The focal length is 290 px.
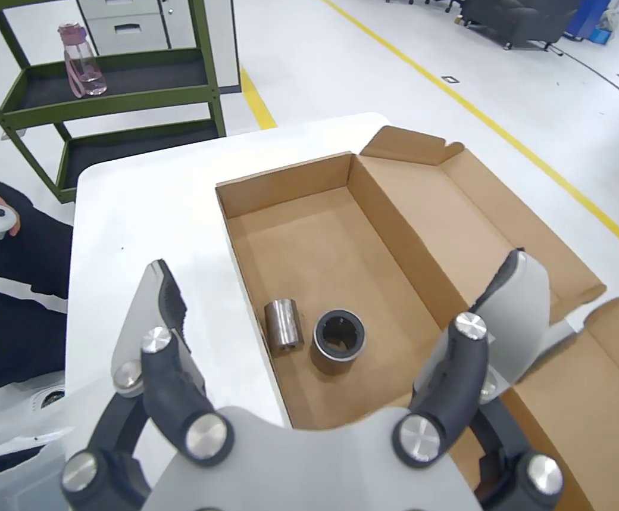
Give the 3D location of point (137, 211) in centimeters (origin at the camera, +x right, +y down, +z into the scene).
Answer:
(-26.5, -6.7, 44.3)

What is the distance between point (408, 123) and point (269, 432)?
72.85 inches

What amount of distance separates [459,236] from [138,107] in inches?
40.51

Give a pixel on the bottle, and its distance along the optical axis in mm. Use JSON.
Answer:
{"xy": [81, 60], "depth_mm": 865}

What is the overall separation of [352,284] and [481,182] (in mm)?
314

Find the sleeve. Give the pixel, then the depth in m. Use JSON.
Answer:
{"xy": [283, 326], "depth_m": 0.311}

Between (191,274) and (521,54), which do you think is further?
(521,54)

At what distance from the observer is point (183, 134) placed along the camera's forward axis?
1.275 metres

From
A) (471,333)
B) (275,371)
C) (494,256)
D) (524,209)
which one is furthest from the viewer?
(524,209)

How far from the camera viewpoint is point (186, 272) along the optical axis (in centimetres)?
39.0

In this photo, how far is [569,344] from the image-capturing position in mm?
307

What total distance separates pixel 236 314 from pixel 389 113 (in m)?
1.704

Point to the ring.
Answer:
[339, 340]

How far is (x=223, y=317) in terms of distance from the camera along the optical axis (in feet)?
1.174

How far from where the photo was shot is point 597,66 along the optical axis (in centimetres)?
239.0

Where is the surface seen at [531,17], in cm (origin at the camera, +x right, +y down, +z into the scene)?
(197.1, -212.1, 214.0)

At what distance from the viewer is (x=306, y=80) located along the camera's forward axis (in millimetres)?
1855

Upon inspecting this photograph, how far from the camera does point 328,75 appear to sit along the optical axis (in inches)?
74.87

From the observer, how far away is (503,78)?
2025 millimetres
